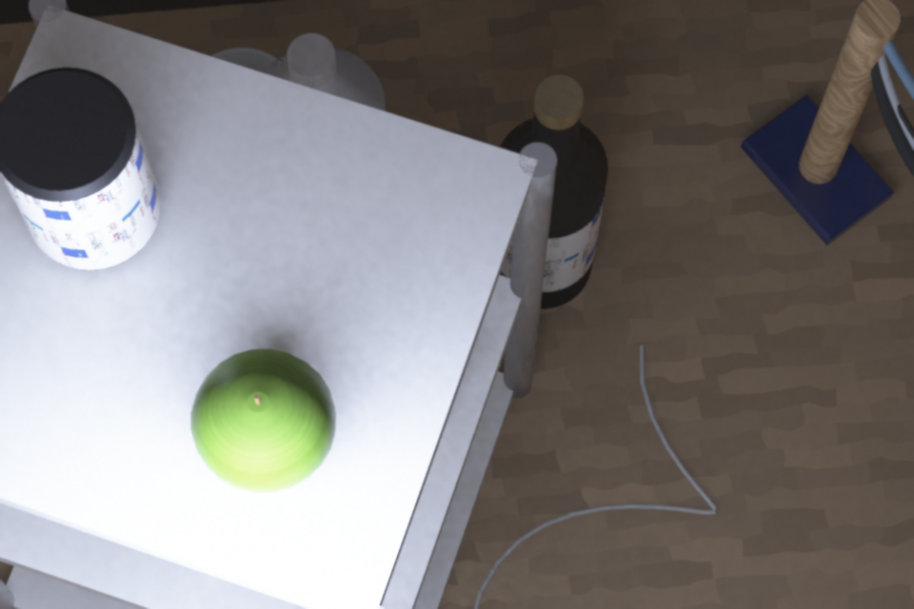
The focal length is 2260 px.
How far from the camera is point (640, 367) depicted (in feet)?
5.454

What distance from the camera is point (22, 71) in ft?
4.166

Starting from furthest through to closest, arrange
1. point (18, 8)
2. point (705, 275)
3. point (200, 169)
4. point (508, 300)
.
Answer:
point (18, 8)
point (705, 275)
point (508, 300)
point (200, 169)

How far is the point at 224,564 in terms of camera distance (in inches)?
46.41

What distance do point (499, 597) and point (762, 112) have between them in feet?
1.405

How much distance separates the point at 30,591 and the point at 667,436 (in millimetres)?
471

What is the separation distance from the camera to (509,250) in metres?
1.591

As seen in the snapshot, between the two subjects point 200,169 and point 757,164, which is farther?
point 757,164

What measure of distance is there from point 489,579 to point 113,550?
12.76 inches

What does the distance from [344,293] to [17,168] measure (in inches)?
7.70

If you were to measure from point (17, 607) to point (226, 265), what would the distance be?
466 millimetres

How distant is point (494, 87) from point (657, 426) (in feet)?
0.974

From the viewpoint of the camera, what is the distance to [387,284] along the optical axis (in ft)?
4.033

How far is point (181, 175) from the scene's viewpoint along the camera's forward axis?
1.250 meters

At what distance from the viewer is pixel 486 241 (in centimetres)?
123.7

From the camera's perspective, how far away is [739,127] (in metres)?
1.727

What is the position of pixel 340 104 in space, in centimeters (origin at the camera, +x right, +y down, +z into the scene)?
(-6.5, -11.2, 126.4)

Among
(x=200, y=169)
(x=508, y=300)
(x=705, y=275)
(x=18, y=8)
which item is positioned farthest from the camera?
(x=18, y=8)

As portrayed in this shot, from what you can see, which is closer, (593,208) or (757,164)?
(593,208)

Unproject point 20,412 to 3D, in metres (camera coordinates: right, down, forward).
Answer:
(-0.233, 0.058, 1.205)

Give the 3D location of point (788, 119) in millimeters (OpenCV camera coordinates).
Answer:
(252, -141, 1713)

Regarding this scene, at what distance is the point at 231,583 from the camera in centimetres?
138.6

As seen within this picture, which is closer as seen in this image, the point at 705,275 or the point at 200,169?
the point at 200,169
